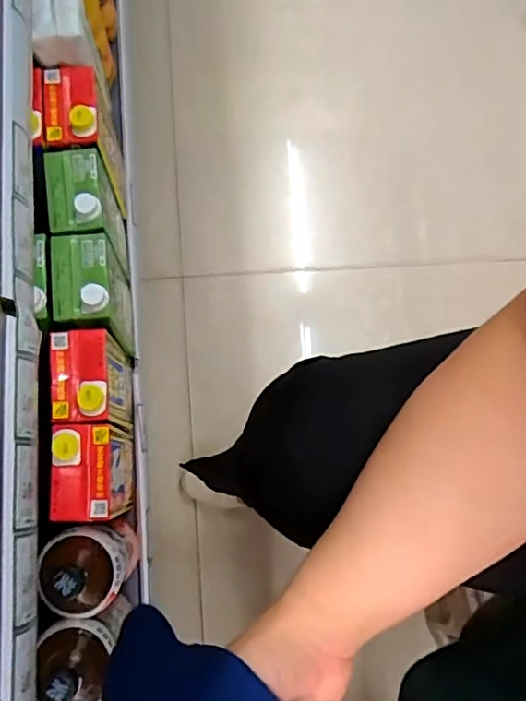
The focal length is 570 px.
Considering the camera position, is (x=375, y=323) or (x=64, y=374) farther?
(x=375, y=323)

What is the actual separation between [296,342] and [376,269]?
174 mm

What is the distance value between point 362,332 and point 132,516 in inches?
18.48

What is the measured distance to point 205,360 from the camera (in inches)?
36.10

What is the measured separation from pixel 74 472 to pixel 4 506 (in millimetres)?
154

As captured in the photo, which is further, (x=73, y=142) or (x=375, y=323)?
(x=375, y=323)

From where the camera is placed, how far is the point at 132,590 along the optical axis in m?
0.686

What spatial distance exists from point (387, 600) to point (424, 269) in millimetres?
714

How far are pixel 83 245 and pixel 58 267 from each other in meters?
0.034

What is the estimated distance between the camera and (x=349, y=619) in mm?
319

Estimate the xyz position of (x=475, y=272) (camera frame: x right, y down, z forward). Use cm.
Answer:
(33.6, -12.4, 94.6)

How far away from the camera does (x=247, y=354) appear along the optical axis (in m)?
0.932

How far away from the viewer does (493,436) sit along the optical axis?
303mm

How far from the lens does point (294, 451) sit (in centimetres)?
39.2

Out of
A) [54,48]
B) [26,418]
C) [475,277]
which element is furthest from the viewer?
[475,277]

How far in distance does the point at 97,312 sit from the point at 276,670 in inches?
14.96

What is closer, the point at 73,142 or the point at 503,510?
the point at 503,510

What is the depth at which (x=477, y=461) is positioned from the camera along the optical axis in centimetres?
30.3

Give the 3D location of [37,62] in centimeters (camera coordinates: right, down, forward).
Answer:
(-25.1, -32.0, 62.0)

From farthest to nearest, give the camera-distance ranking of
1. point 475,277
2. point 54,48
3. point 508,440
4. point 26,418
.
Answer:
point 475,277 > point 54,48 > point 26,418 > point 508,440

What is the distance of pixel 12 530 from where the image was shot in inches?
15.20

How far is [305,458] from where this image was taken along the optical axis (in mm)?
385

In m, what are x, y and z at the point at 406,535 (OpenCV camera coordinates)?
(0.076, 0.099, 0.310)
